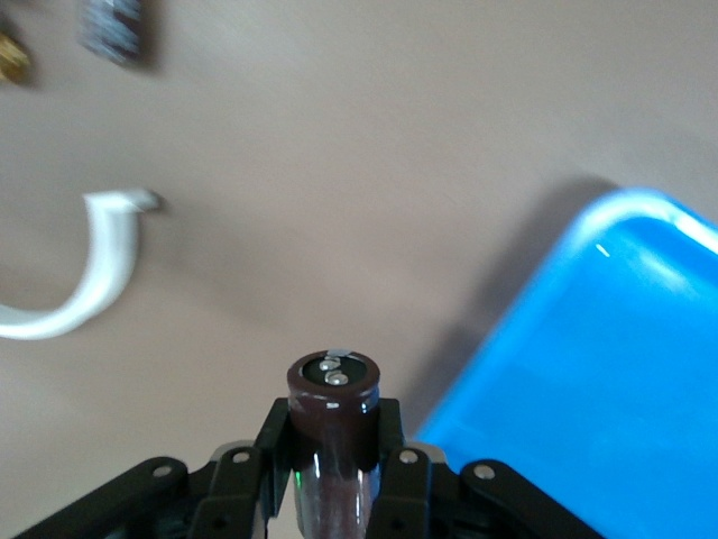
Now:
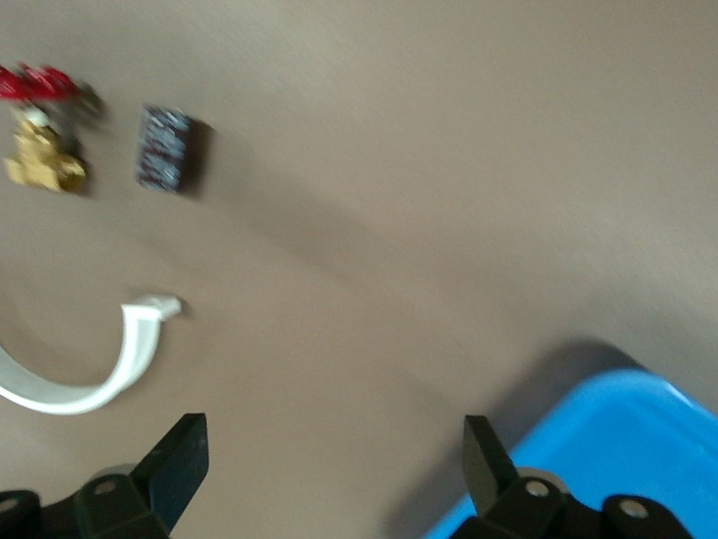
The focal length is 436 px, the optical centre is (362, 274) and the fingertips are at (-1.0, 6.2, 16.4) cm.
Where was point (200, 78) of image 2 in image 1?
out of view
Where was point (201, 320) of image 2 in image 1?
[177, 213]
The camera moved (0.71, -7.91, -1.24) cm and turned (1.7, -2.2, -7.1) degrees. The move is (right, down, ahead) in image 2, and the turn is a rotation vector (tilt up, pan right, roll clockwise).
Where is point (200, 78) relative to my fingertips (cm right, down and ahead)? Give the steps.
Same point in image 1: out of view, so can't triangulate
Depth by eye ≈ 26.7 cm
Right of the camera = (x − centre x) × depth / focal length = (200 − 362) × 26.7 / 436 = -9.9 cm
Down from the camera = (y − centre y) × depth / focal length = (78 − 274) × 26.7 / 436 = -12.0 cm
From the fingertips = (right, down, depth) − fingertips = (-9.9, -12.0, 26.7) − (-1.0, 6.2, 16.4) = (-8.9, -18.2, 10.3) cm
If I closed now, would that point be between the fingertips? no
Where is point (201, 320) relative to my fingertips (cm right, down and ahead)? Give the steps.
Same point in image 1: (177, 213)
Lens distortion: small
Without the rotation = (177, 213) rotated by (-1.7, 2.2, 7.1) degrees = (205, 206)
Parallax in y = 206 − 320 = -114 px
Pixels from centre = 206 − 274 = -68 px
Depth = (focal length × move down − pixels from centre × move ahead) / parallax = (436 × (-7.91) − (-68) × (-1.24)) / (-114) = (-3448.76 − 84.32) / (-114) = -3533.08 / (-114) = 31.0 cm
Right of the camera = (x − centre x) × depth / focal length = (201 − 362) × 31.0 / 436 = -11.4 cm
Down from the camera = (y − centre y) × depth / focal length = (320 − 274) × 31.0 / 436 = 3.3 cm
From the fingertips = (right, down, depth) − fingertips = (-11.4, 3.3, 31.0) − (-1.0, 6.2, 16.4) = (-10.4, -2.9, 14.6) cm
If I closed now, would that point be between the fingertips? no
